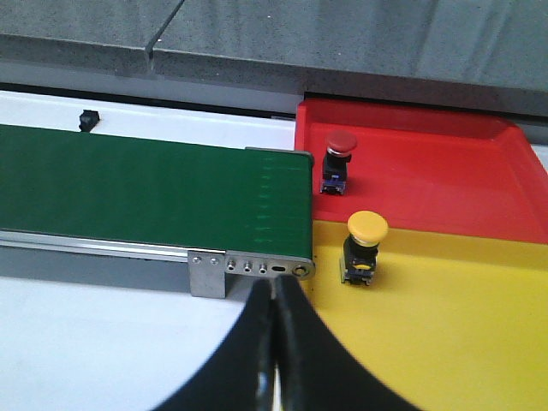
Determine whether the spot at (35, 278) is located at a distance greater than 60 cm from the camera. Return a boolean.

false

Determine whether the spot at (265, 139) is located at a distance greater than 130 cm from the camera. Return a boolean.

false

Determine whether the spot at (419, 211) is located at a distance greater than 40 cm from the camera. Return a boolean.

true

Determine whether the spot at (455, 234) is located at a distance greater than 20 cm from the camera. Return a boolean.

true

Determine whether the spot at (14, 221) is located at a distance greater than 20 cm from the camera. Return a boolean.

true

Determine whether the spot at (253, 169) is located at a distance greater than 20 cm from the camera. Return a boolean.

true

